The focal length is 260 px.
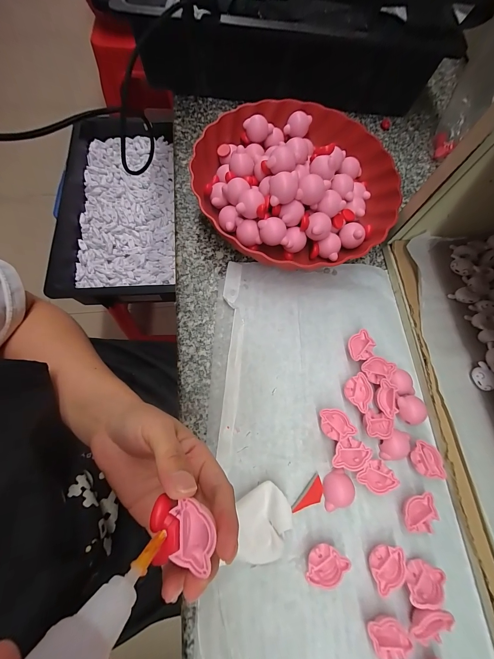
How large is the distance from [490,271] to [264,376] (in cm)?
28.8

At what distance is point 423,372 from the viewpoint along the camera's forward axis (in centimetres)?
27.2

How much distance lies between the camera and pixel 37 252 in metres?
1.561

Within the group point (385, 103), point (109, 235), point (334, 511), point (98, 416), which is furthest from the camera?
point (109, 235)

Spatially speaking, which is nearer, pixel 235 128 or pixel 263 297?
pixel 263 297

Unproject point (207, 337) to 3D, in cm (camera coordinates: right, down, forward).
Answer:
(-4.3, 0.9, 28.1)

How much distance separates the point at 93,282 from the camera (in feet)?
1.696

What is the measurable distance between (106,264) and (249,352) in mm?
431

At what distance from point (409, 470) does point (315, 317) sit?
17.7cm

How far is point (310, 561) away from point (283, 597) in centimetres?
3.8

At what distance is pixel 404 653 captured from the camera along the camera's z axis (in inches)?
7.81

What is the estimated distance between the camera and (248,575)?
21.6 cm

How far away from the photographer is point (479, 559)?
0.221m

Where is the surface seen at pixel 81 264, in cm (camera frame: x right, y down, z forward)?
(-34.1, -13.4, 53.2)

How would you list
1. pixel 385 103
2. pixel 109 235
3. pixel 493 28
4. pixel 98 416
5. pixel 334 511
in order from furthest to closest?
1. pixel 109 235
2. pixel 385 103
3. pixel 493 28
4. pixel 334 511
5. pixel 98 416

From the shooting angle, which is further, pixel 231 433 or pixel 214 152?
pixel 214 152

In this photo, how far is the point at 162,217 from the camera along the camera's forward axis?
576mm

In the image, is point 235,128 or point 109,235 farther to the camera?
point 109,235

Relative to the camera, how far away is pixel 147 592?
0.280 m

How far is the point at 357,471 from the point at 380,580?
0.081 metres

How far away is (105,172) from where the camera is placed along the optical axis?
0.600 meters

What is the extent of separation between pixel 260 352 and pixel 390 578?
218 mm

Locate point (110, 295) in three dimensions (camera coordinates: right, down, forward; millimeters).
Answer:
(-252, -62, 476)
